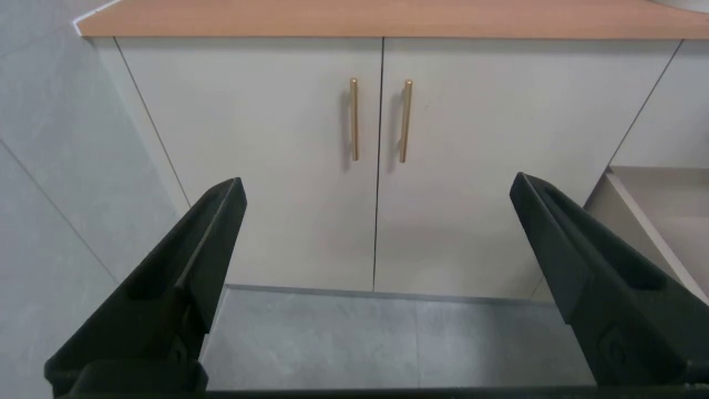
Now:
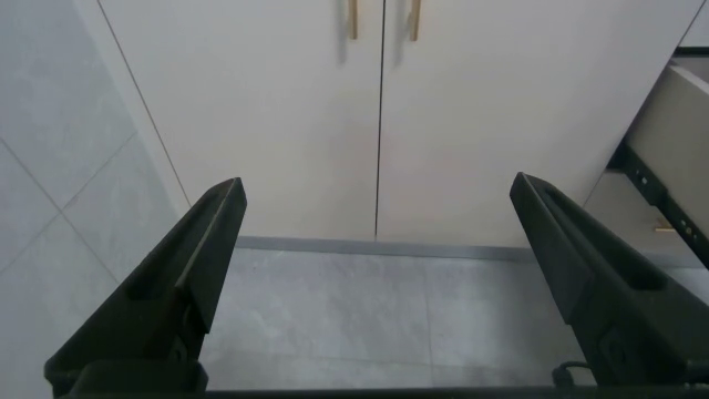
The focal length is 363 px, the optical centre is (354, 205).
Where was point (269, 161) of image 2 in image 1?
[284, 233]
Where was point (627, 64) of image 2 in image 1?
[573, 175]
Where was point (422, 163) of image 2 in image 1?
[412, 237]
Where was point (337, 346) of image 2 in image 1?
[341, 383]
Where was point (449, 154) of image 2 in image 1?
[434, 231]
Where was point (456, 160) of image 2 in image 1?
[440, 235]
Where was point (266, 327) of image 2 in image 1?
[280, 365]
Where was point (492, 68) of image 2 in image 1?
[466, 175]
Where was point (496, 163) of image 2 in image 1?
[473, 238]
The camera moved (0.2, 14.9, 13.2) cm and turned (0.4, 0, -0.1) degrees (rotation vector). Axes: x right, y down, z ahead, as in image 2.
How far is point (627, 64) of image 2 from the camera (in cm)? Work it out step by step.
Same point in image 1: (573, 175)
Lens distortion: small
Corrected for the turn = (573, 175) rotated by (-0.4, 0, 0.1) degrees = (573, 178)
Disparity in y = 178 - 64 = 114 px
Pixels from centre = 178 - 205 = -27 px
Depth = (focal length × move down - pixels from centre × move ahead) / disparity = (363 × 14.9 - (-27) × 13.2) / 114 = (5408.7 - (-356.4)) / 114 = 5765.1 / 114 = 50.6 cm
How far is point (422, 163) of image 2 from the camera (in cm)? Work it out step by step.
Same point in image 1: (412, 237)
Lens distortion: small
Corrected for the turn = (412, 237) rotated by (-0.4, 0, 0.1) degrees = (412, 240)
Disparity in y = 240 - 163 = 77 px
Pixels from centre = 240 - 205 = 35 px
Depth = (focal length × move down - pixels from centre × move ahead) / disparity = (363 × 14.9 - 35 × 13.2) / 77 = (5408.7 - 462) / 77 = 4946.7 / 77 = 64.2 cm
